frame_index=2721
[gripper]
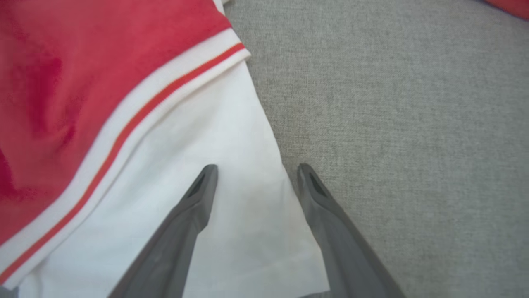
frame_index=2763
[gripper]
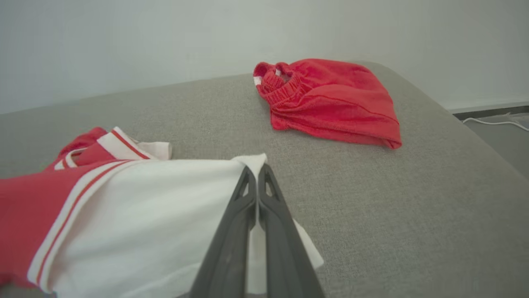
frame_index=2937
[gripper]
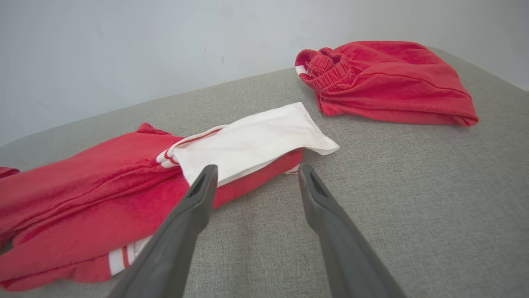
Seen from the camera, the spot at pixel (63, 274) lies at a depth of 14.9 cm.
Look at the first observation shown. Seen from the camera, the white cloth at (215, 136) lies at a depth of 10.1 cm.
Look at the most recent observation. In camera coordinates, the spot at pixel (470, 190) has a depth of 14.8 cm.
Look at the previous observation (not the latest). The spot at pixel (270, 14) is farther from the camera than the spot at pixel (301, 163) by 24.4 cm.
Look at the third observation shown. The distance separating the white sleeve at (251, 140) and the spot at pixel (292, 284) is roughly 10.7 cm.
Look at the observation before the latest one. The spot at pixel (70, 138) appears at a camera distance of 26.9 cm.
